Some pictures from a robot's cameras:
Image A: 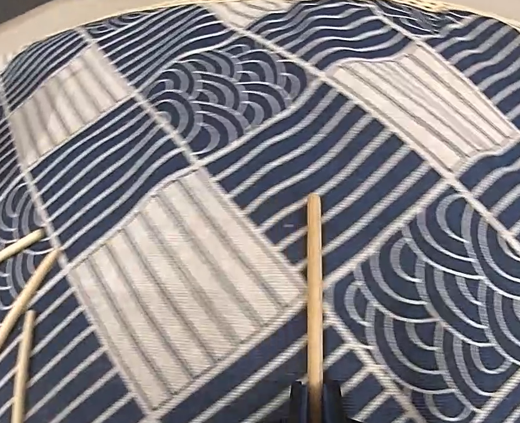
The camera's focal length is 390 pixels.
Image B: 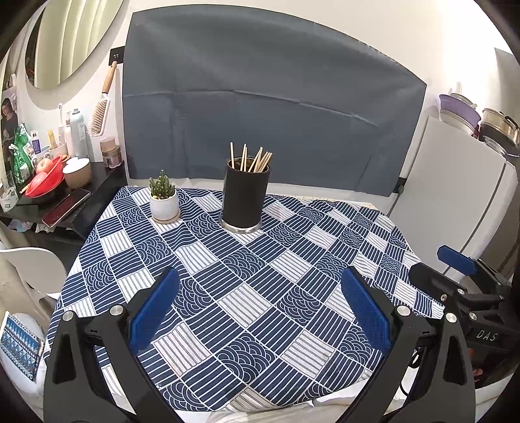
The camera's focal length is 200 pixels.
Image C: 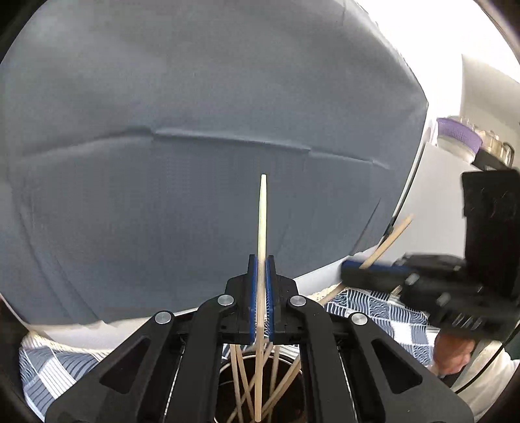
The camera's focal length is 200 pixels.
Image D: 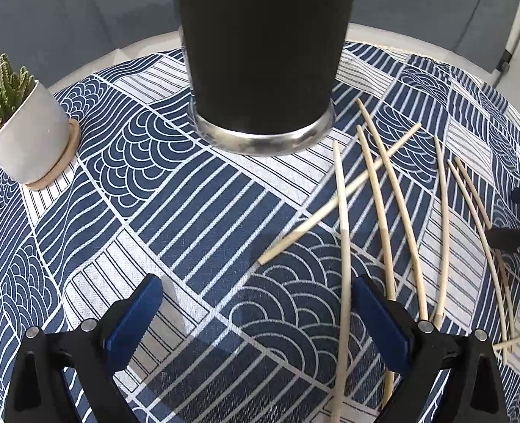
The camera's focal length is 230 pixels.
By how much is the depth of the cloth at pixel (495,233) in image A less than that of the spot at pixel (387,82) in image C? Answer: 16.1 centimetres.
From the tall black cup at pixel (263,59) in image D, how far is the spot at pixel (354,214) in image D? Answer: 10.0 centimetres.
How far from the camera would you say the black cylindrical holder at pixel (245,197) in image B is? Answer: 45.5 centimetres.
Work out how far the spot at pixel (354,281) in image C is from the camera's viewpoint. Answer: 11.0 centimetres.
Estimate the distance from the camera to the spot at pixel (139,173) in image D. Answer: 14.3 centimetres.
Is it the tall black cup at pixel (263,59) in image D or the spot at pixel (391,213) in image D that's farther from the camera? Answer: The spot at pixel (391,213) in image D.
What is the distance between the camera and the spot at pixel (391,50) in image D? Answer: 25.0 centimetres.
